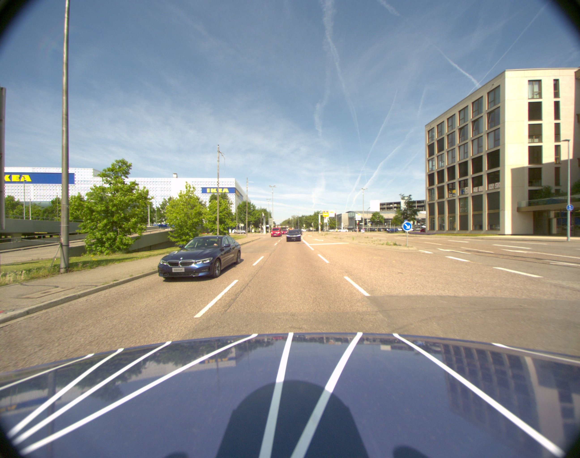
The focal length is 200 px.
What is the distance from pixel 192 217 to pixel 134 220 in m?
12.8

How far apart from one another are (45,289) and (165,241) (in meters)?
20.9

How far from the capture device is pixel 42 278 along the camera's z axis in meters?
6.72

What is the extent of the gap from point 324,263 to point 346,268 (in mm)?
1552

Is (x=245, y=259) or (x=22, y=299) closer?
(x=22, y=299)

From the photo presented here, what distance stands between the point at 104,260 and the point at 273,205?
49459 mm

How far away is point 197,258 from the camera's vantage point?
21.7 feet

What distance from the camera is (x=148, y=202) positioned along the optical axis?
14.8 meters

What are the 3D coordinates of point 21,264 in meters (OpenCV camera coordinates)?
(-15.42, 1.88, 11.64)

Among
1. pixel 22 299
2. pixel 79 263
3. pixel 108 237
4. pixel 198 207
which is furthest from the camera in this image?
pixel 198 207

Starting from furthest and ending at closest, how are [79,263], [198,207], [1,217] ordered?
[198,207] > [79,263] > [1,217]

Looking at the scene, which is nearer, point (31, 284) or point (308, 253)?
point (31, 284)

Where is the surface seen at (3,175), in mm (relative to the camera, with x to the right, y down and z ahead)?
(-8471, -1648, 5996)

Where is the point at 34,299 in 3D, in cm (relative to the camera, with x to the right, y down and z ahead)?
(-640, 170, 507)

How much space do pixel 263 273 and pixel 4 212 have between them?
26.1 feet

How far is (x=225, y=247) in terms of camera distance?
27.0 ft

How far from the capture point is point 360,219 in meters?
63.2

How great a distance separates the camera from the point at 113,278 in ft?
23.8

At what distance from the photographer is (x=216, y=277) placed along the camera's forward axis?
694cm

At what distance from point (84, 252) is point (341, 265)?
18.0 meters

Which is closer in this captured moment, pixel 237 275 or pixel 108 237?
pixel 237 275

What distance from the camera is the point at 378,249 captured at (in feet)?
51.8

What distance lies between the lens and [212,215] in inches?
1522
